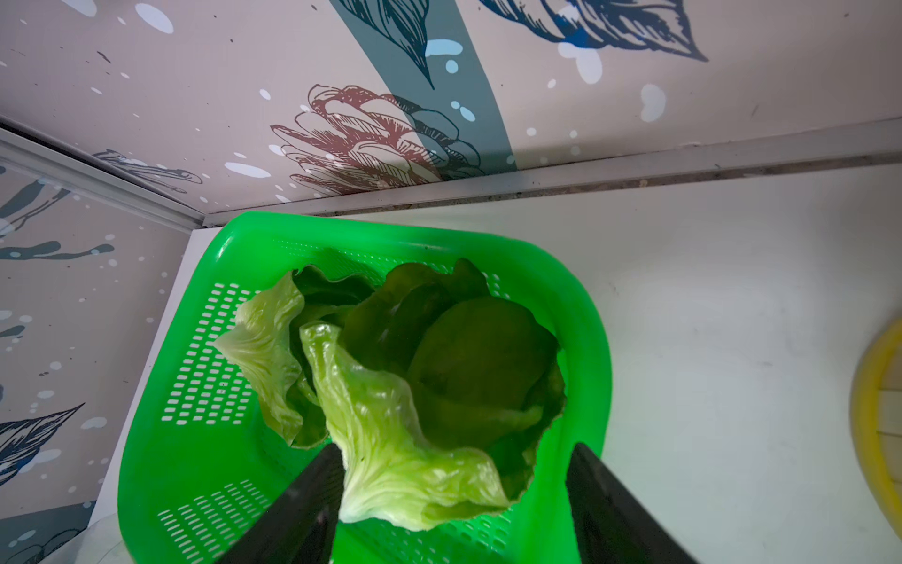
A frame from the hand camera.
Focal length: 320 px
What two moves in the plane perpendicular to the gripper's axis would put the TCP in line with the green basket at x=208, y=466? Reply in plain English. Go 24 centimetres to the left and 20 centimetres down.
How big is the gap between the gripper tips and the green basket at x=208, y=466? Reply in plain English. The gap is 34 centimetres.
